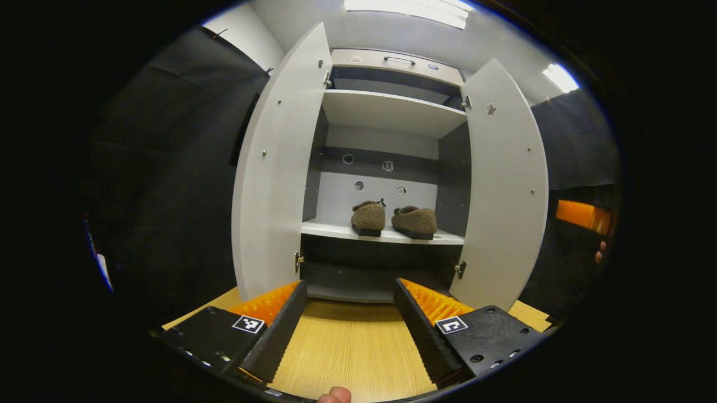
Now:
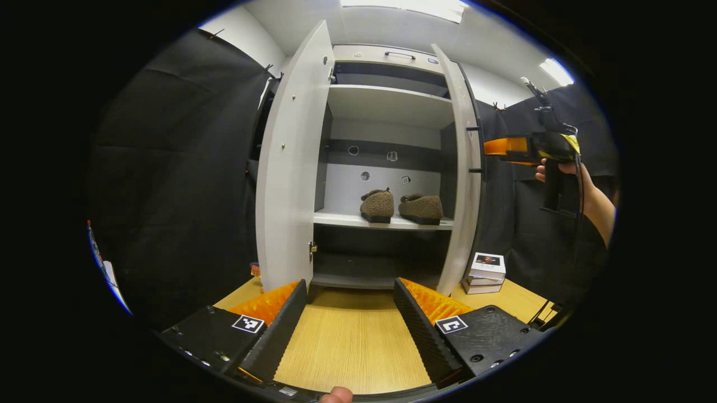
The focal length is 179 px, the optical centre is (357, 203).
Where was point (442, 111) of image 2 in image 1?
[441, 120]
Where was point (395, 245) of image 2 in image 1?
[386, 259]
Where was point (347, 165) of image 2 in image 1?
[340, 174]
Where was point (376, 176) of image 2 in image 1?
[370, 186]
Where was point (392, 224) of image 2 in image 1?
[382, 237]
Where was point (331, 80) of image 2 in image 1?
[327, 85]
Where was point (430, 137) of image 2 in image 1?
[428, 147]
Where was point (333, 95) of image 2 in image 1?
[329, 100]
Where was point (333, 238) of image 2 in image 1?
[322, 250]
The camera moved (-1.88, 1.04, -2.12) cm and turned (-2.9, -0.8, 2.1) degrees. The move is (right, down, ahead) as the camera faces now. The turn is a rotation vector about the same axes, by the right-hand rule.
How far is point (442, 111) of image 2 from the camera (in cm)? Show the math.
In image 1: (441, 120)
Lens distortion: too large to triangulate
Depth by eye: about 49.7 cm
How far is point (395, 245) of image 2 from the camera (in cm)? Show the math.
In image 1: (386, 259)
Lens distortion: too large to triangulate
Depth by eye: about 74.5 cm
